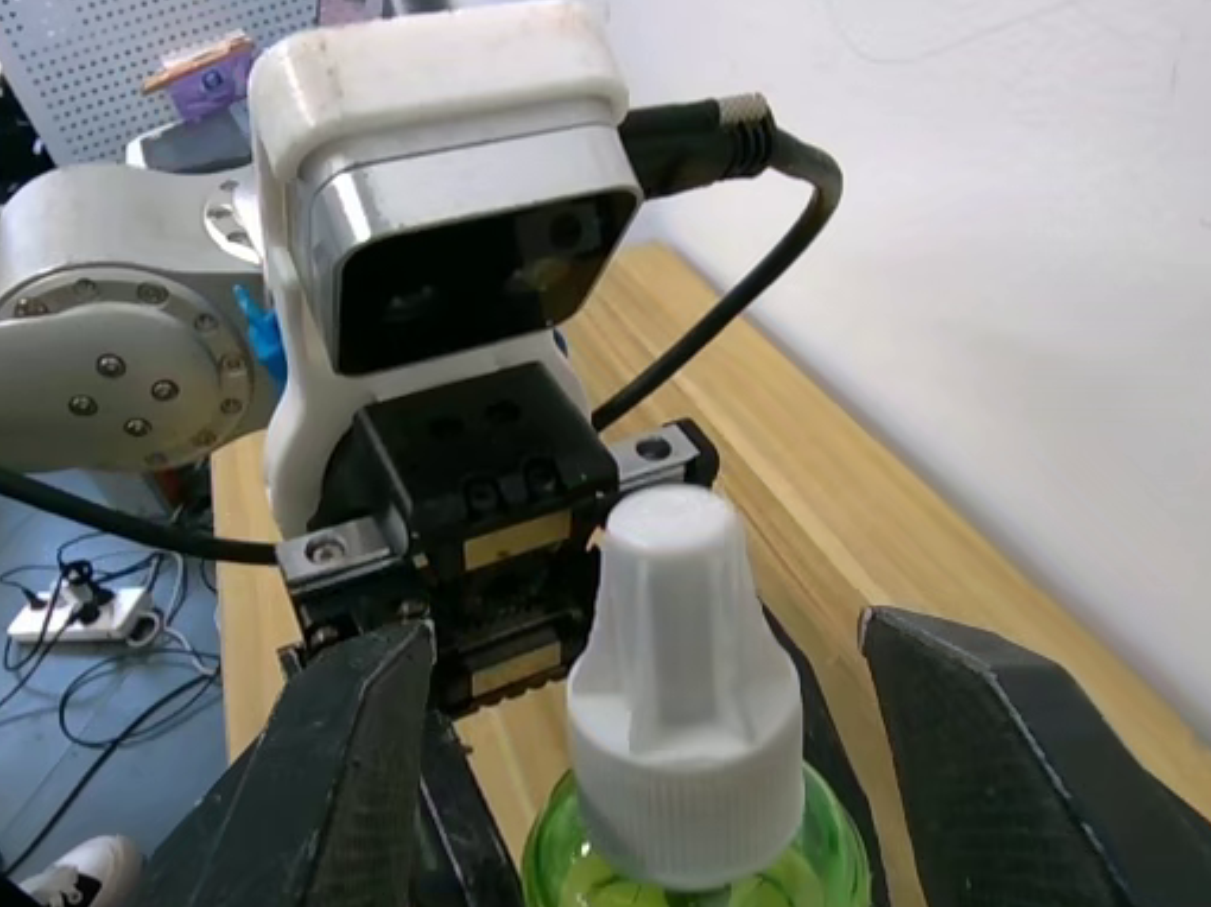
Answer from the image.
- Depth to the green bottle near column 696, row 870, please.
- 101 millimeters.
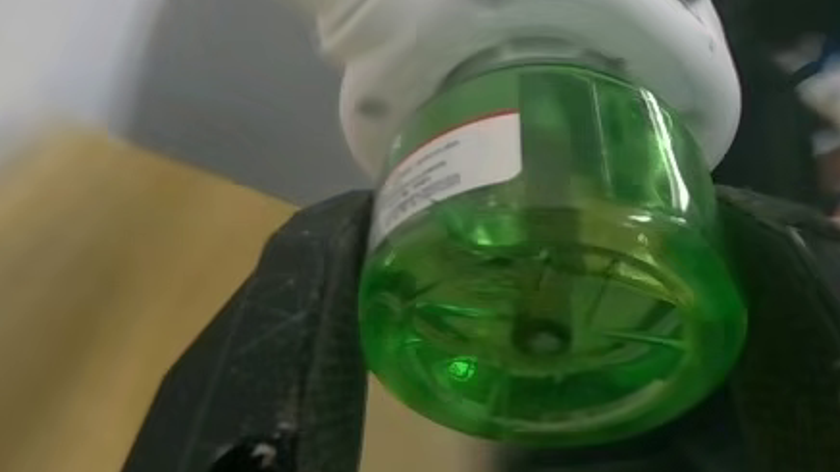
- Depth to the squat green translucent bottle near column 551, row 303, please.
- 77 millimeters.
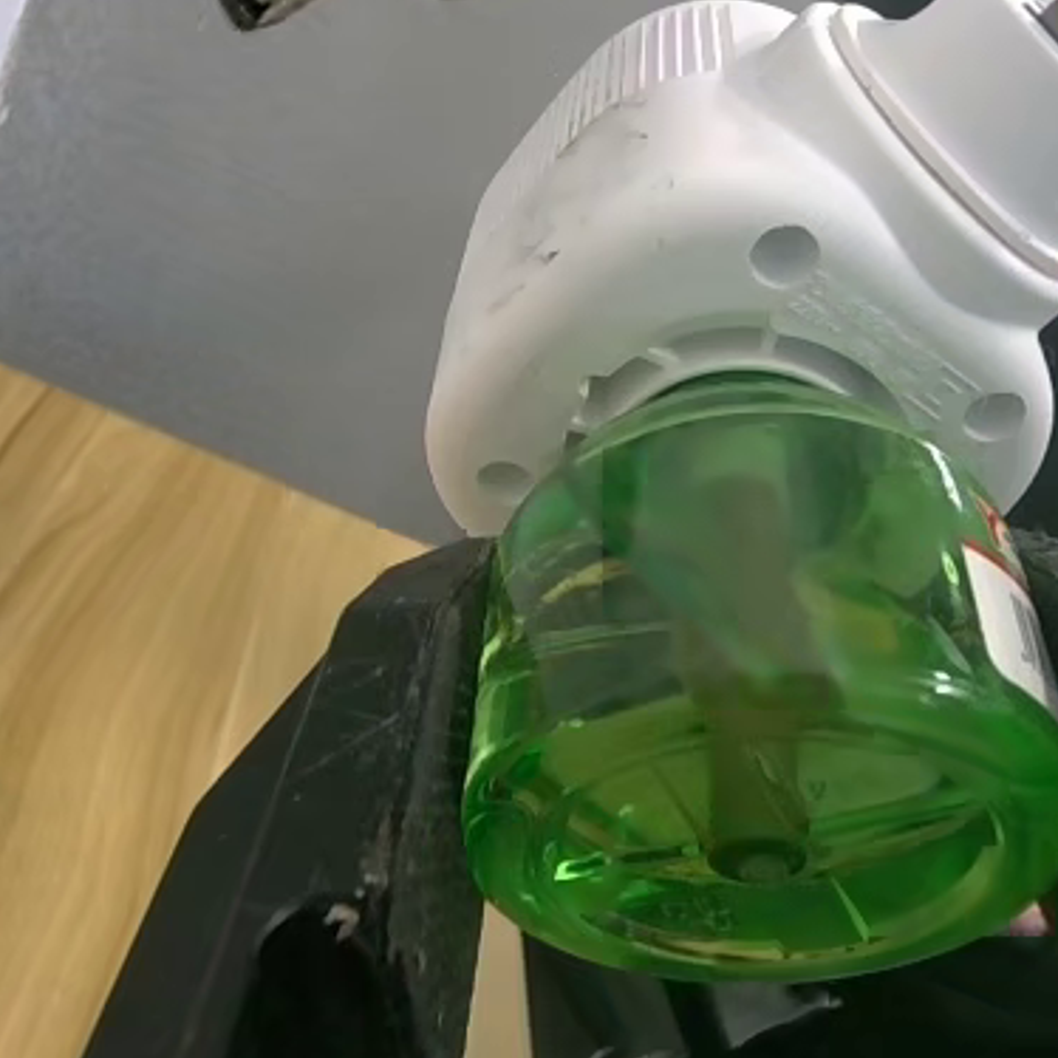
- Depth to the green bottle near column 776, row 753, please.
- 68 millimeters.
